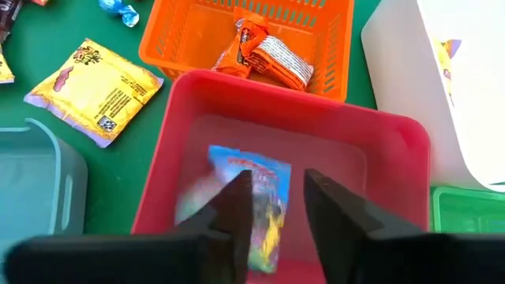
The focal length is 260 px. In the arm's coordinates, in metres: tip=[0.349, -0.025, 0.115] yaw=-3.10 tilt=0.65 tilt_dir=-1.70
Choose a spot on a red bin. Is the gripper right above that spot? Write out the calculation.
Red bin: pixel (395, 158)
Going straight down, the gripper lands at: (246, 199)
Offset right in the image ≈ 0.117 m
Offset up in the image ≈ 0.032 m
Image right, in the arm's axes = (cos(yaw), sin(yaw)) = (cos(-3.10), sin(-3.10)) = (-0.999, -0.042)
Image up, in the arm's axes = (-sin(yaw), cos(yaw)) = (0.042, -0.999)
Move = offset right × image right + offset up × image up = 0.117 × (-0.999, -0.042) + 0.032 × (0.042, -0.999) = (-0.116, -0.037) m
New position = tip + move = (0.349, -0.025) + (-0.116, -0.037) = (0.233, -0.062) m
Length of the move = √((-0.116)² + (-0.037)²) = 0.122 m
Lined up (within 0.02 m)? 0.122 ≥ 0.02, so no
